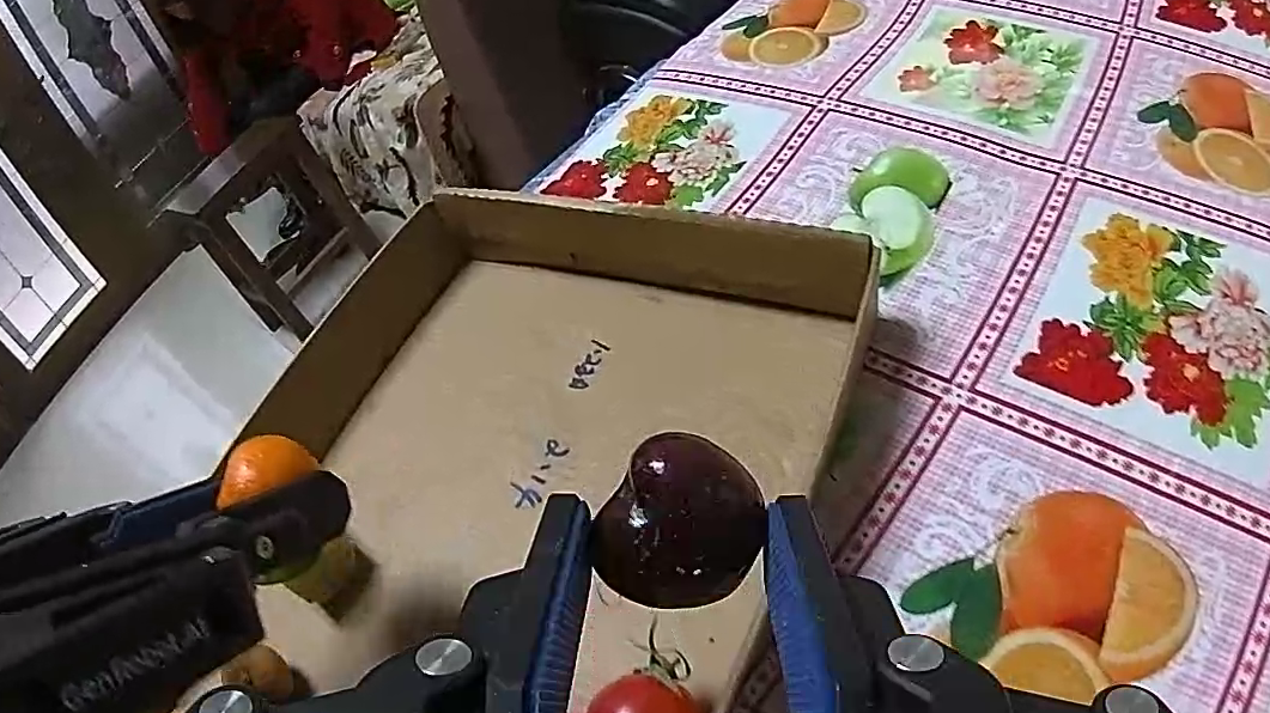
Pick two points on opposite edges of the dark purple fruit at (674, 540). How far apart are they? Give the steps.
Actual size ≈ 3.1 cm
Opposite edges: (638, 602), (726, 452)
Apparent size = √((726 − 638)² + (602 − 452)²) = 174 px
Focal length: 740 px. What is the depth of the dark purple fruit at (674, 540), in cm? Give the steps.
Distance from the camera = focal length × actual size ÷ apparent size = 740 × 3.1 ÷ 174 = 13.2 cm
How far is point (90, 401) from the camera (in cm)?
205.9
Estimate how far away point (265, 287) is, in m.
1.65
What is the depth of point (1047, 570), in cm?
18.3
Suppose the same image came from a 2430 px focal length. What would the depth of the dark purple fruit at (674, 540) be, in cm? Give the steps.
Distance from the camera = focal length × actual size ÷ apparent size = 2430 × 3.1 ÷ 174 = 43.3 cm
